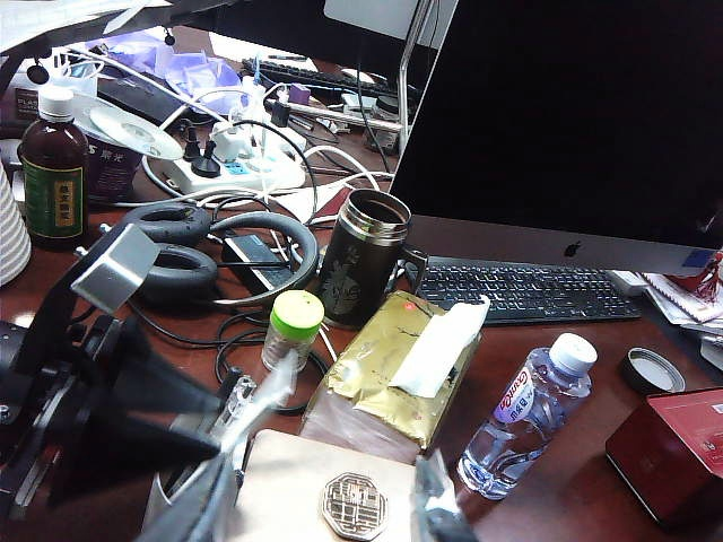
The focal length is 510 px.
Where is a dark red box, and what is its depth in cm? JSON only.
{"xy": [667, 451], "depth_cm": 51.4}
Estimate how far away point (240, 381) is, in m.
0.360
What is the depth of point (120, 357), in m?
0.315
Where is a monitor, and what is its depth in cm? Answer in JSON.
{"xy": [563, 147], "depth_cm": 64.5}
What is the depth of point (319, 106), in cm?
116.7
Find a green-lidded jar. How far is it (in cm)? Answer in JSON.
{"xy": [297, 313], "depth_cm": 50.2}
